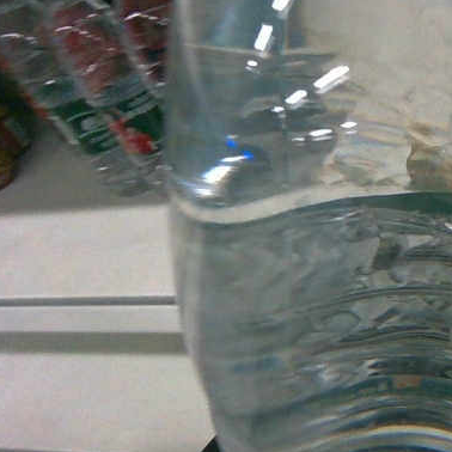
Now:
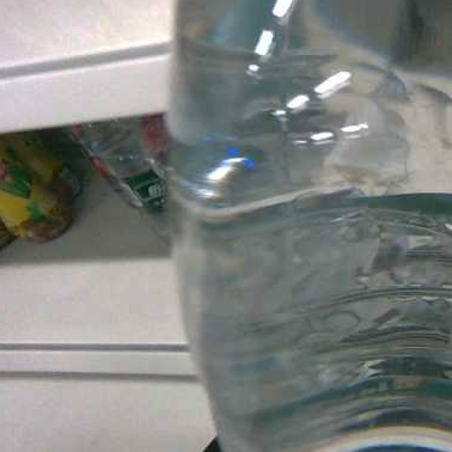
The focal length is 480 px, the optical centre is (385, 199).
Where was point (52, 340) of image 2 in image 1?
out of view
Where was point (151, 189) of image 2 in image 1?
[88, 125]
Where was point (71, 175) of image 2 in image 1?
[17, 126]
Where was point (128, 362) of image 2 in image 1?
[67, 318]
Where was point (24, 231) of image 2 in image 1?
out of view
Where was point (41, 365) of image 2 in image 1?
out of view
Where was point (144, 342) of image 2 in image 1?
[83, 295]
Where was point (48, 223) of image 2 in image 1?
out of view
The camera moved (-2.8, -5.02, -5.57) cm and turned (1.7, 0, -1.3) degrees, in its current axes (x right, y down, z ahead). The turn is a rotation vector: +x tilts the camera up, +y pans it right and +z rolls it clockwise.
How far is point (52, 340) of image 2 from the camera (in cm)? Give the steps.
Match in image 1: out of view, so can't triangulate
Depth ≈ 48.7 cm
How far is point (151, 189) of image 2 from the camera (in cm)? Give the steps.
Match in image 1: (88, 125)
Lens distortion: small
Corrected for the turn = (88, 125) rotated by (-1.7, 0, 1.3) degrees = (91, 133)
Parallax in x = 91 − 151 = -60 px
Pixels from centre = 91 − 385 = -294 px
Depth = (focal length × move right − pixels from centre × move ahead) ÷ parallax = (480 × (-2.8) − (-294) × (-5.57)) ÷ (-60) = (-1344 − 1637.58) ÷ (-60) = -2981.58 ÷ (-60) = 49.7 cm
